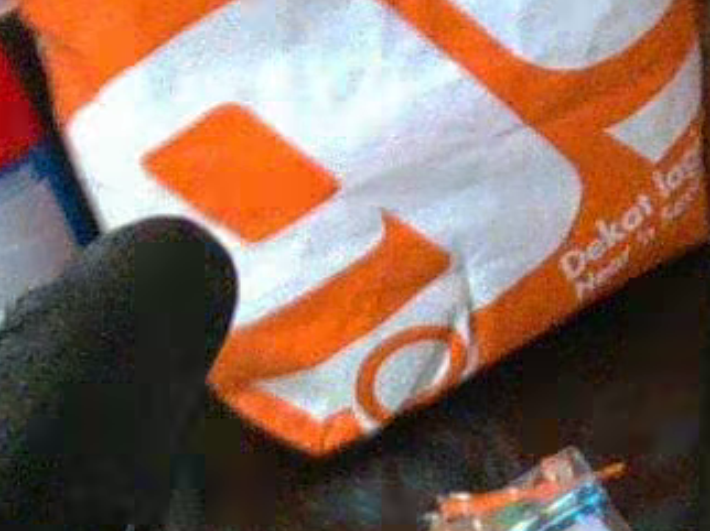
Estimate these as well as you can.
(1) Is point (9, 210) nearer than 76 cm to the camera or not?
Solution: Yes
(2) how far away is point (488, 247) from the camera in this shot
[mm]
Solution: 391
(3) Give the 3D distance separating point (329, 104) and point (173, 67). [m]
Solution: 0.060
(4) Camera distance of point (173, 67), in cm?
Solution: 33.9
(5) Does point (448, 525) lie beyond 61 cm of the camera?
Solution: No
